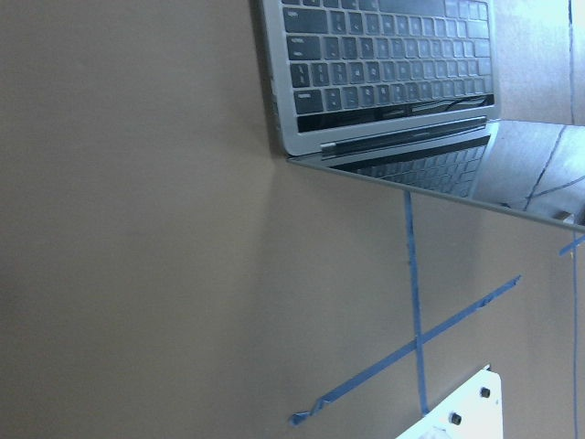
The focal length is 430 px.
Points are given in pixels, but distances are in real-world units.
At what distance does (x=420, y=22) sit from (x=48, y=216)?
336mm

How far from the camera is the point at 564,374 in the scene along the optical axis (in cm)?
65.8

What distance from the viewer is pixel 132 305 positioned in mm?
243

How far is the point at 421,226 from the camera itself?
408 mm

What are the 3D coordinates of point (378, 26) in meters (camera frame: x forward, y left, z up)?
(0.343, -0.069, 0.157)

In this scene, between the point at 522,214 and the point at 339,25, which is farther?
the point at 339,25

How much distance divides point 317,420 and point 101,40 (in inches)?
11.92

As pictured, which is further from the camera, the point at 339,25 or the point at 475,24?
the point at 475,24

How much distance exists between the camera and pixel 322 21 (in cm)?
30.6

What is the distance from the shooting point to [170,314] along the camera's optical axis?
0.845ft

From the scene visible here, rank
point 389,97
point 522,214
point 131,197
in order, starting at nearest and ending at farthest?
point 522,214
point 131,197
point 389,97

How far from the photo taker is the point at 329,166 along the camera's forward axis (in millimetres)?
281

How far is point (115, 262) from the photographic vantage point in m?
0.236

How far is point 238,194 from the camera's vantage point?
28.1 centimetres

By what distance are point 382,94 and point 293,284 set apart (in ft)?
0.563

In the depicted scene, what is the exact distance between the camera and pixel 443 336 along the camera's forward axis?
0.442 metres

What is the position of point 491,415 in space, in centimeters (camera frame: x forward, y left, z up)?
(48.1, -22.5, -22.0)

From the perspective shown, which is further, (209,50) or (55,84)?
(209,50)

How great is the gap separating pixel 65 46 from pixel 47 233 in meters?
0.096

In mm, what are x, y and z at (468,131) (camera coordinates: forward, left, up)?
(407, -168, 87)

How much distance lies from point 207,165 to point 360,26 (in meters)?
0.170

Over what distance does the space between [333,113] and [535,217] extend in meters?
0.176

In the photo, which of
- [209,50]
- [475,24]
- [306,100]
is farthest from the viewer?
[475,24]
